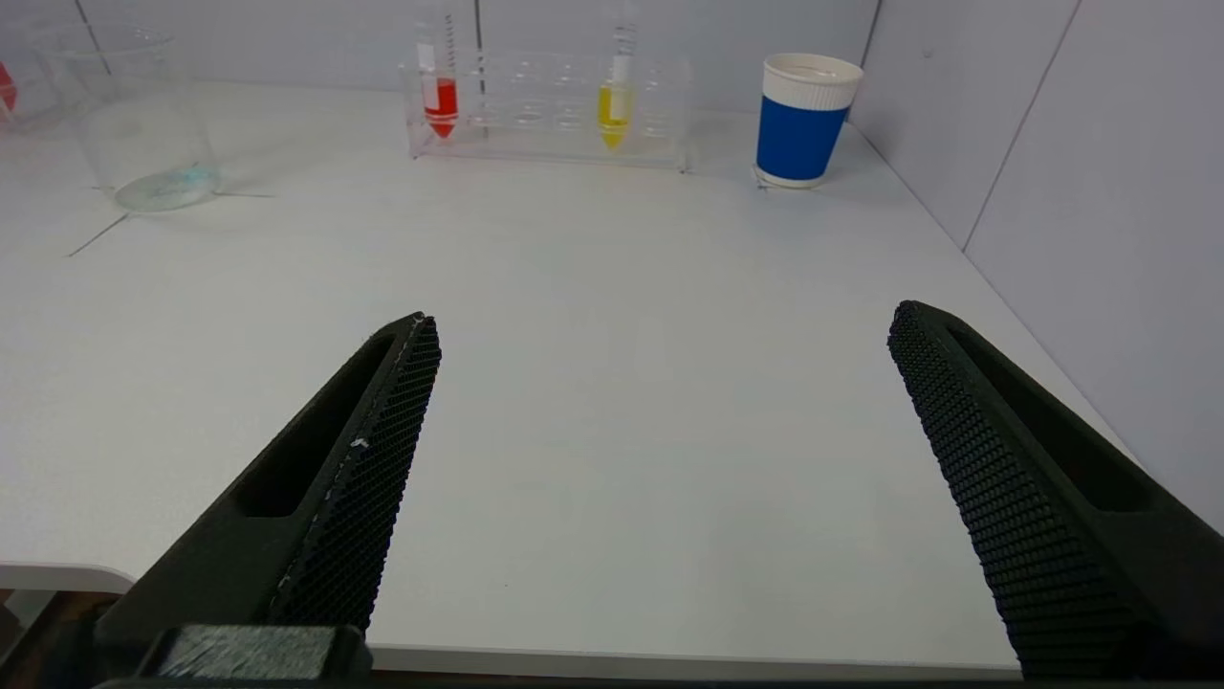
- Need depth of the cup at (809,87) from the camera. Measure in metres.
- Close to 0.461 m.
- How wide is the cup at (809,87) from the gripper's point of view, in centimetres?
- About 6.3 cm across.
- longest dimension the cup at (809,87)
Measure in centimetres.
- I make the cup at (809,87) about 11.1 cm.
